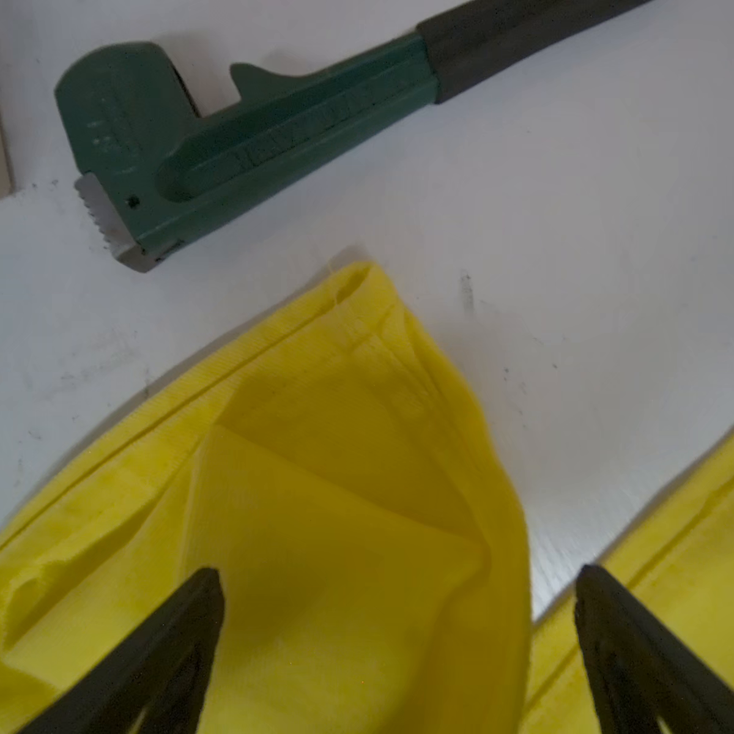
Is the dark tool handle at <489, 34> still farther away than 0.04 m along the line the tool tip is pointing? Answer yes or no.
Yes
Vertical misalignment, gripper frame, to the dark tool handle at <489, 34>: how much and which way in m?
0.116 m up.
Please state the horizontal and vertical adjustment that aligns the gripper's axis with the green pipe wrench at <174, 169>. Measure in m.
Roughly 0.068 m to the left and 0.079 m up.
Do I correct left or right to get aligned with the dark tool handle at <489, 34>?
Confirmed: right.
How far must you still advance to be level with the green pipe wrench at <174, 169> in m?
Close to 0.078 m.
